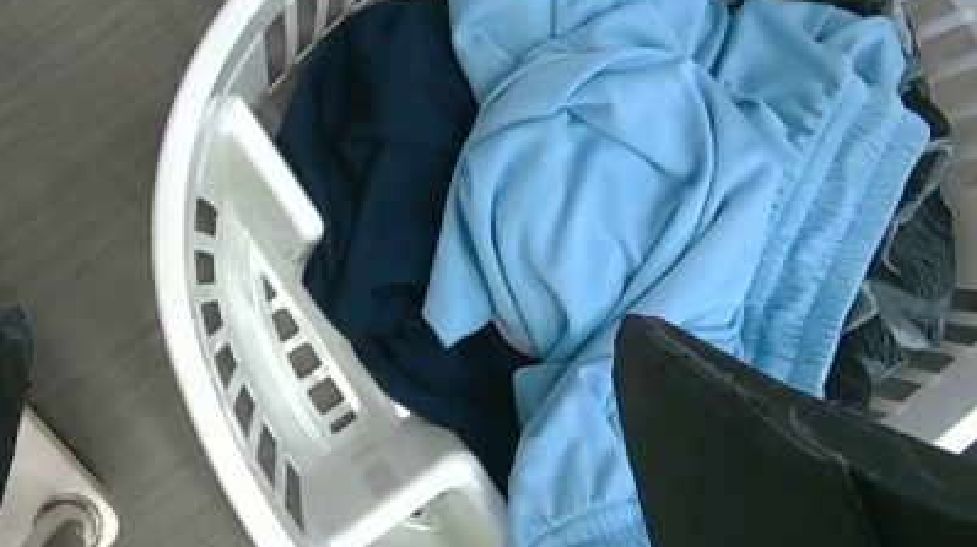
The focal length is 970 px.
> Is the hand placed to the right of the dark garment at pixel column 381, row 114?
no
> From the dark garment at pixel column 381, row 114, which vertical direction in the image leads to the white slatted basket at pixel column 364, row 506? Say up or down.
down
